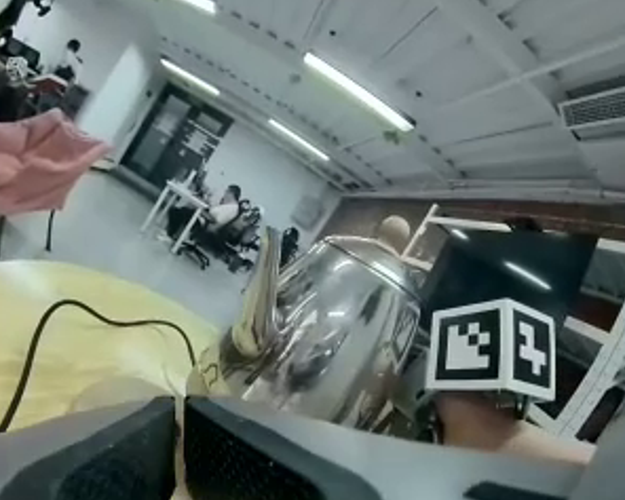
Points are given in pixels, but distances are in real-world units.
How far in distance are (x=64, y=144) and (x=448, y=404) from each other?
2.290 m

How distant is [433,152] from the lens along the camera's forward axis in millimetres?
4186

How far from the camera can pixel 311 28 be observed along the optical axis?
301.8 centimetres

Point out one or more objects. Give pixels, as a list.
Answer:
- kettle (349, 317)

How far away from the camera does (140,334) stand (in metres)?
0.391

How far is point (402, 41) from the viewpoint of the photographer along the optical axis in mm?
2616

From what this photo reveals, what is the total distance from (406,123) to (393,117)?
133 millimetres

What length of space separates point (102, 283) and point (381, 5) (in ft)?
9.505

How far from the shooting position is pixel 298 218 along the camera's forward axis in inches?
221.98

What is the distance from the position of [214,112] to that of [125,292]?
5004 millimetres

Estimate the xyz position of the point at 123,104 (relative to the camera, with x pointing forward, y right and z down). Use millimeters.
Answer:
(4033, -2748, -2330)

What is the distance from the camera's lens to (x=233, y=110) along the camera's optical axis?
4862 millimetres

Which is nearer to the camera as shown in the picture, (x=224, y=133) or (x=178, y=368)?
(x=178, y=368)

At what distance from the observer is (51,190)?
1.369 metres

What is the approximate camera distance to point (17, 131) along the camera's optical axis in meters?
1.340

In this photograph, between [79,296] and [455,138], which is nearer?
[79,296]

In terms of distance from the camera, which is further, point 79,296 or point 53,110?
point 53,110

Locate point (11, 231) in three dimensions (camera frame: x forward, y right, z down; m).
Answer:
(1.402, -1.860, -0.116)
